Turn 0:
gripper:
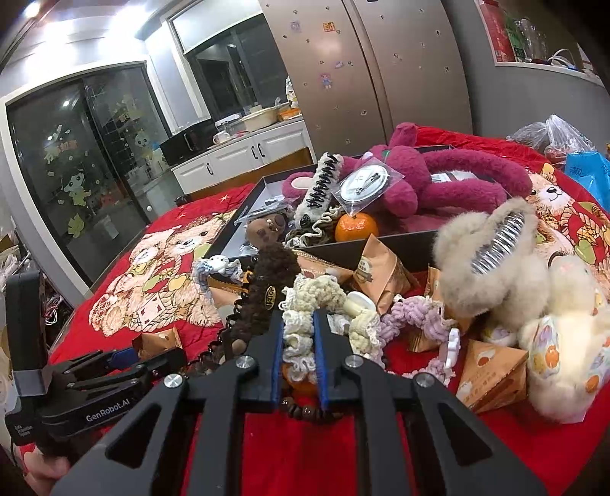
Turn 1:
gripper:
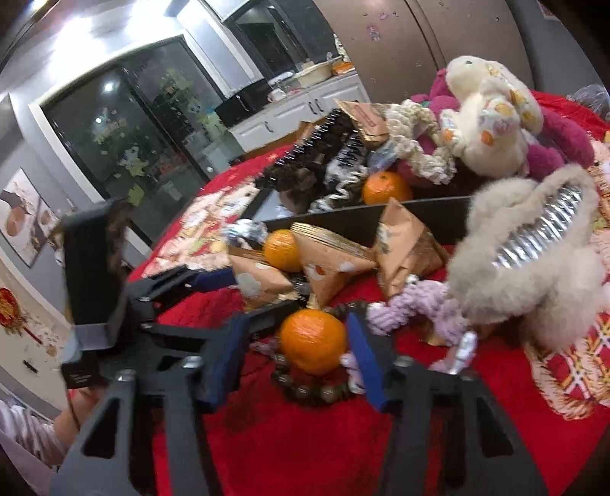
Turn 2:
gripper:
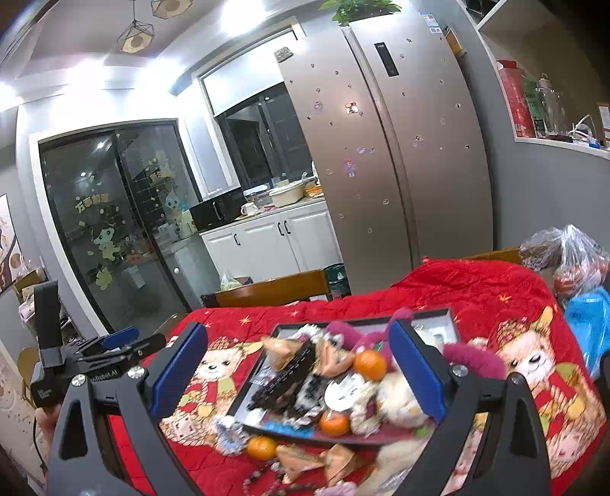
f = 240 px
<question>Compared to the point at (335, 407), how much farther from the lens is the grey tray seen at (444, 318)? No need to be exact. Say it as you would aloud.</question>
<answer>eighty millimetres</answer>
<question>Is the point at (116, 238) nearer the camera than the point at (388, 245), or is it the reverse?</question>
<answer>the point at (388, 245)</answer>
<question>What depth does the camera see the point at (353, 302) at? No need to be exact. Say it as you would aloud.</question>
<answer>four hundred eighty-one millimetres</answer>
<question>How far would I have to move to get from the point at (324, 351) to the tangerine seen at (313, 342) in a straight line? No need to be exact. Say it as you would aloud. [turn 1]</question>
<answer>seven millimetres</answer>
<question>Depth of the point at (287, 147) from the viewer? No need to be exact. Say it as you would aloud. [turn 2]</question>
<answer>one thousand nine hundred eighty-two millimetres</answer>
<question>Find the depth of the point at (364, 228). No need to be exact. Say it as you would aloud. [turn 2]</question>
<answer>one thousand one hundred ninety-nine millimetres</answer>
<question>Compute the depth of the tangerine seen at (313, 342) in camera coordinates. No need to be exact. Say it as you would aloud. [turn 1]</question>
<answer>one hundred ten millimetres</answer>
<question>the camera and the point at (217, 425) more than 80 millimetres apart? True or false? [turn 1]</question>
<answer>true</answer>
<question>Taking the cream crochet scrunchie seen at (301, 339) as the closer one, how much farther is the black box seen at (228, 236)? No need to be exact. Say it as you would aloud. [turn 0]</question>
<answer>one hundred seventy-four millimetres</answer>
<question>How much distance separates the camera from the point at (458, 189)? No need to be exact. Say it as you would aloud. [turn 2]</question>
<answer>nine hundred twenty-two millimetres</answer>
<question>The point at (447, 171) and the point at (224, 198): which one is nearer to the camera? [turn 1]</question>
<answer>the point at (447, 171)</answer>
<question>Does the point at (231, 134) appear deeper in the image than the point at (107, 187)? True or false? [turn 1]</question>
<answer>true</answer>
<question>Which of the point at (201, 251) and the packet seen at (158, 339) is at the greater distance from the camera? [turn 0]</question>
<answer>the point at (201, 251)</answer>
